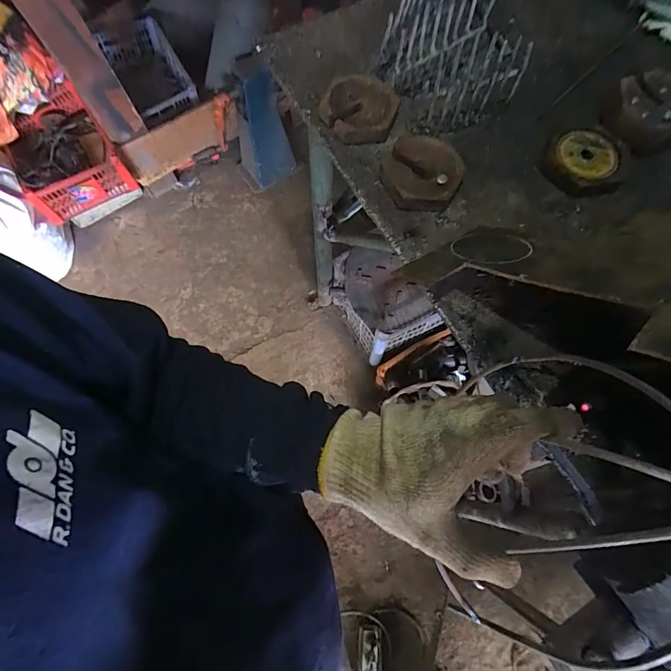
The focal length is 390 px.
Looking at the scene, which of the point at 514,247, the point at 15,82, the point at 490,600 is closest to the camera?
the point at 514,247

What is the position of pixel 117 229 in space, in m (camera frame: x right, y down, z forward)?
(-0.870, -0.422, 1.570)

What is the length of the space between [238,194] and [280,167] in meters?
0.206

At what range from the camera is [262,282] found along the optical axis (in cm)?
148.9

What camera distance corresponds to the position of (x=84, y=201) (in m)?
1.383

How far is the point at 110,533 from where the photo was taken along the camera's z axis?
0.583ft

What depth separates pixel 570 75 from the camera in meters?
0.591

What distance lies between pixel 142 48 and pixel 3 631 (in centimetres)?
199.8

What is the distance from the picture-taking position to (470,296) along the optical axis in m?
0.467

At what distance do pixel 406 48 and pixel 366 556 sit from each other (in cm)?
122.1

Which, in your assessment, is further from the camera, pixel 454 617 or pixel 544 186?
pixel 454 617

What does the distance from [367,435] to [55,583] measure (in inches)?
7.55

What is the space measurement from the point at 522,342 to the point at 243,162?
151.3 cm

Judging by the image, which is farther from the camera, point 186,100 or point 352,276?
point 186,100

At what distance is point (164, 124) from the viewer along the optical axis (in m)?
1.426

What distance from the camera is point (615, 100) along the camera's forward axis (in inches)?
20.86

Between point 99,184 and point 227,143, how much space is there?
0.525 m

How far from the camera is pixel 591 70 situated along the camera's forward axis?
59.9cm

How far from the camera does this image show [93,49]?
1050 mm

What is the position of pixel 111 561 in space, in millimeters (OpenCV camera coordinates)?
(-98, 99, 173)

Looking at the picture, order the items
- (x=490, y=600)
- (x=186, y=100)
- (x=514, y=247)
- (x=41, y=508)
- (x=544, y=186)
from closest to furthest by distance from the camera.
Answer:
(x=41, y=508), (x=514, y=247), (x=544, y=186), (x=490, y=600), (x=186, y=100)

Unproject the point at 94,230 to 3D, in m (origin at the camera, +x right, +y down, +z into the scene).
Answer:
(-0.973, -0.425, 1.591)

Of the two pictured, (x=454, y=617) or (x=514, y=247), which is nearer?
(x=514, y=247)
